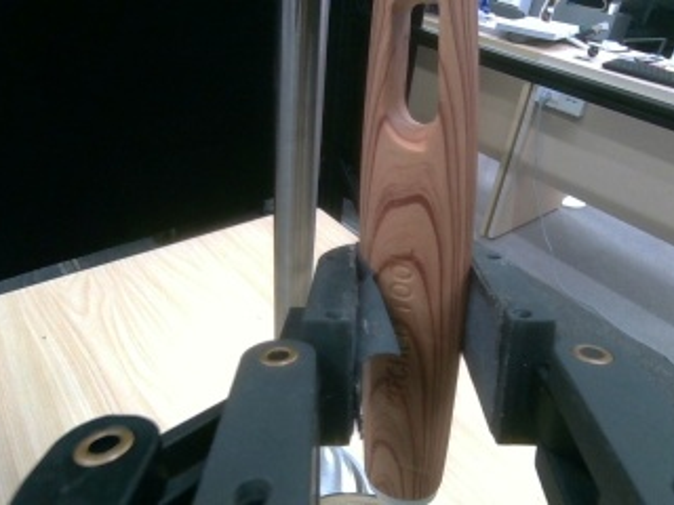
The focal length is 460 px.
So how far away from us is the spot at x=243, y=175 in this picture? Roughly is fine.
From the viewpoint of this photo, the spot at x=243, y=175 is 1.14 metres away.
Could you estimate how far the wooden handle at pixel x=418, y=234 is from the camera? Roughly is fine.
Seen from the camera, the wooden handle at pixel x=418, y=234 lies at a depth of 0.09 metres.
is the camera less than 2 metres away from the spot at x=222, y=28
Yes.
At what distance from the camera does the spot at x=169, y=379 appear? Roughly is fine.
The range from the camera to the spot at x=169, y=379 is 0.44 metres.
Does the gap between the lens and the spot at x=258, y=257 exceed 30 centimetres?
Yes.
